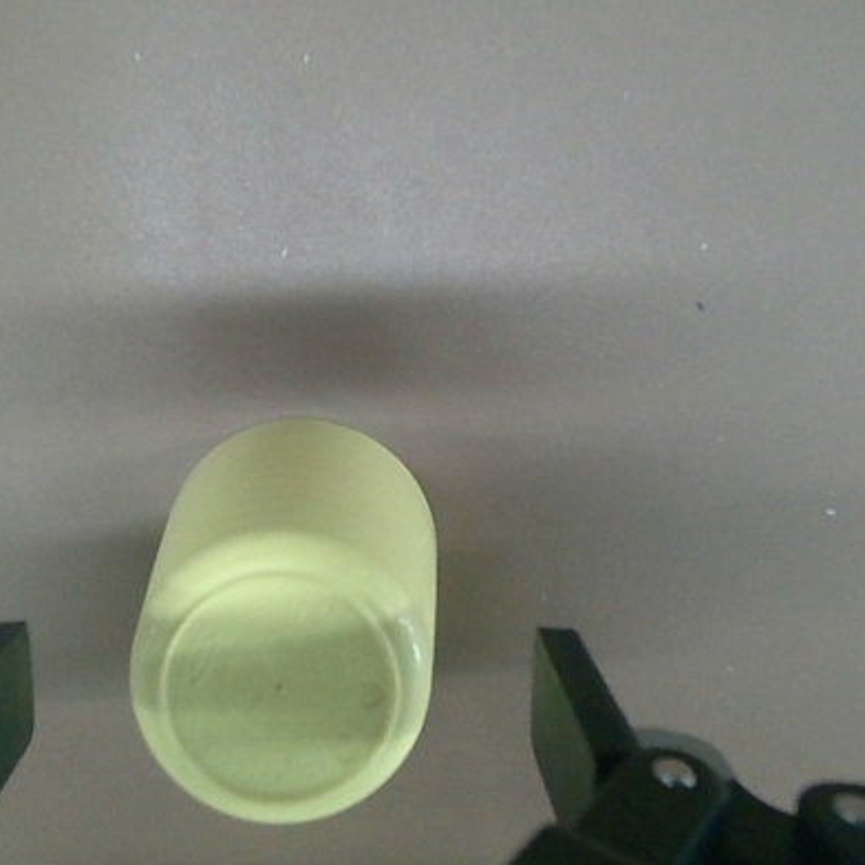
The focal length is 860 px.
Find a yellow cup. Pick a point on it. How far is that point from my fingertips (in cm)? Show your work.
Where the fingertips would meet: pixel (291, 649), depth ≈ 16.4 cm
Yellow cup: pixel (285, 632), depth ≈ 15.7 cm
Forward = object depth - fingertip depth = 15.7 - 16.4 = -0.7 cm
Right of the fingertips ≈ -0.1 cm
Down from the fingertips ≈ -0.6 cm
Straight-line distance = √(forward² + right² + down²) = √((-0.7)² + (-0.1)² + (-0.6)²) = 0.9 cm
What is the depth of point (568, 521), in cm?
23.8
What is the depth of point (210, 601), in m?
0.16
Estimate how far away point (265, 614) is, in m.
0.16
